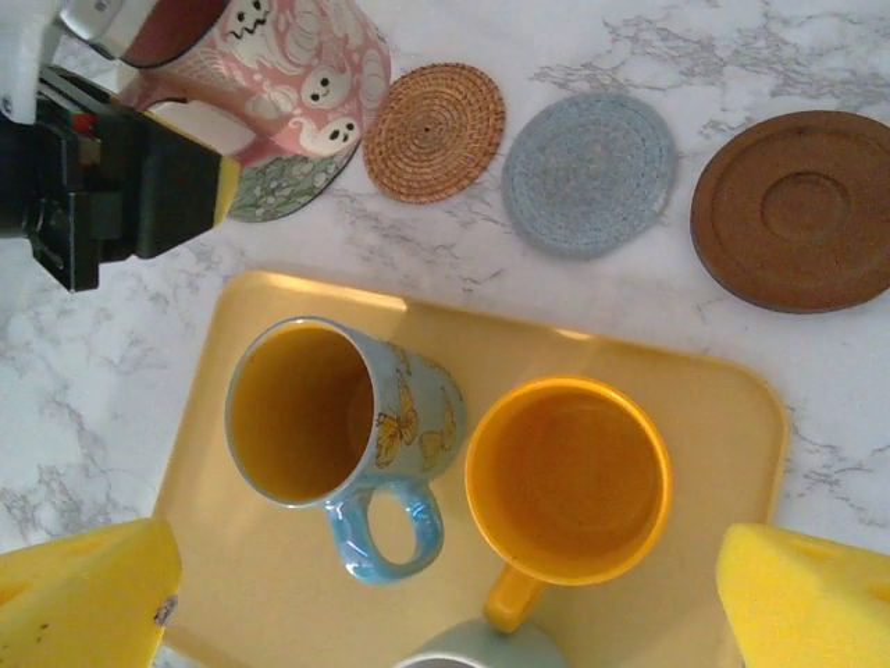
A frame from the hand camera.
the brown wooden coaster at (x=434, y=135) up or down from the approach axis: up
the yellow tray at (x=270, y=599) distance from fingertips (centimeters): 32.2
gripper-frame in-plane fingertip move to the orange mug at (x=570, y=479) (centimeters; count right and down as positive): 6.7, 12.3
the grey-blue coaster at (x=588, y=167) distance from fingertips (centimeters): 29.2
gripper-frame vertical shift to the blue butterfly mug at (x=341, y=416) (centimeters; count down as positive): 11.9
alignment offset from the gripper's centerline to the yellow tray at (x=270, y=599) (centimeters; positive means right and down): -11.8, 23.5
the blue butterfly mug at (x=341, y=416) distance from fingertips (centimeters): 26.5
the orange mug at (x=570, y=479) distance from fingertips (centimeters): 22.1
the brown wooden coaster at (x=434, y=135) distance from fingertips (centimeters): 33.9
